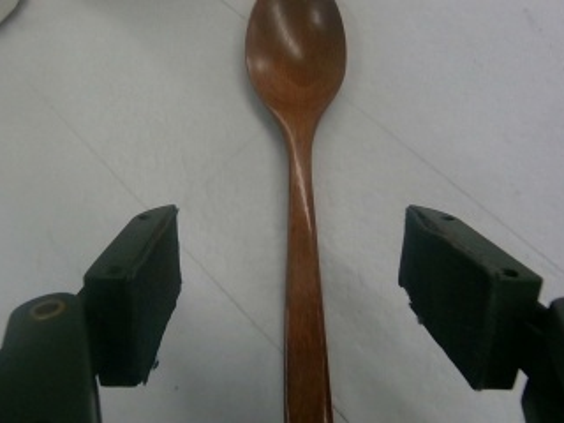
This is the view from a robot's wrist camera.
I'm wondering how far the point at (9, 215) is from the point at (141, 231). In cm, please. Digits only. 10.7
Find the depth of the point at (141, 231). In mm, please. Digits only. 83
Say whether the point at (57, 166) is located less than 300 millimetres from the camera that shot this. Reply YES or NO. YES
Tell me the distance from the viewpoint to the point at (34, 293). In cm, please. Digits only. 14.4
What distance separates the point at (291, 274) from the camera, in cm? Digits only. 14.2
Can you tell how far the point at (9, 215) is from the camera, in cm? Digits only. 15.1
